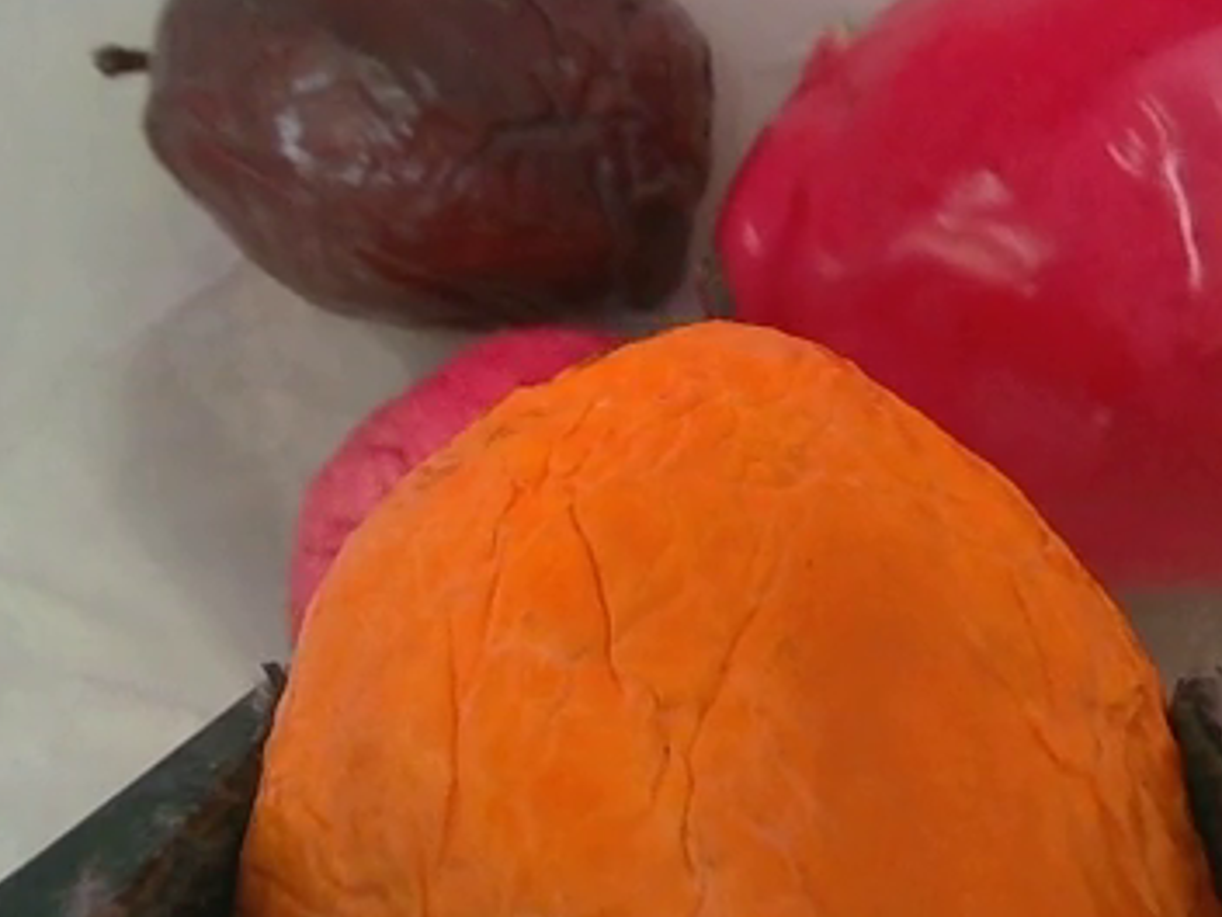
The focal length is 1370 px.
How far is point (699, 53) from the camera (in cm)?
21.0
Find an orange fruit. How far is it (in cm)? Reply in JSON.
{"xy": [727, 752], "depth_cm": 6.7}
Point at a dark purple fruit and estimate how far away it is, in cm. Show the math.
Position in the image: (425, 85)
Edge pixels: (154, 35), (708, 146)
Apparent size = sqrt((708 - 154)^2 + (146 - 35)^2) = 565 px
Actual size ≈ 8.0 cm
Distance from the camera = focal length * actual size / apparent size = 1370 * 8.0 / 565 = 19.4 cm
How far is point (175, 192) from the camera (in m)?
0.250
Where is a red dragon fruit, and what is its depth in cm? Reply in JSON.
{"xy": [1195, 262], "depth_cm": 13.4}
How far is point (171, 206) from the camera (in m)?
0.249
